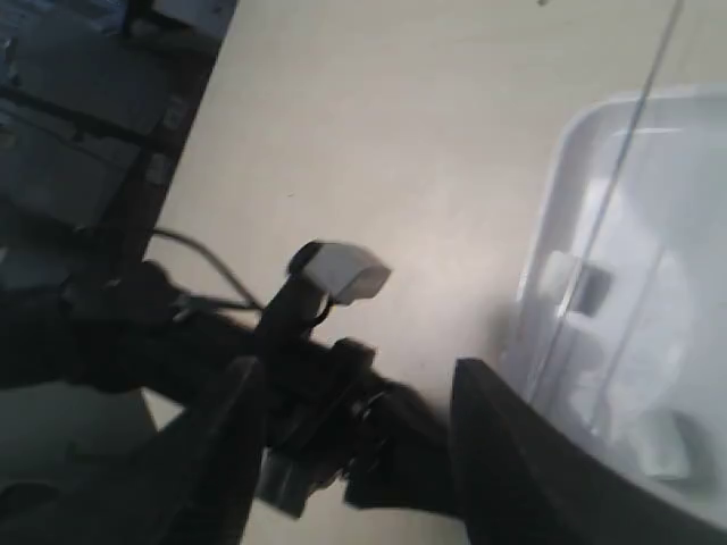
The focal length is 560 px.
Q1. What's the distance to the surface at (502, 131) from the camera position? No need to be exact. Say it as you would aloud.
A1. Three hundred sixty-one millimetres

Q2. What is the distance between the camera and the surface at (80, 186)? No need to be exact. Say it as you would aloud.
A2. One thousand eight hundred sixty-three millimetres

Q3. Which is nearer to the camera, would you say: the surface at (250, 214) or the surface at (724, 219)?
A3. The surface at (724, 219)

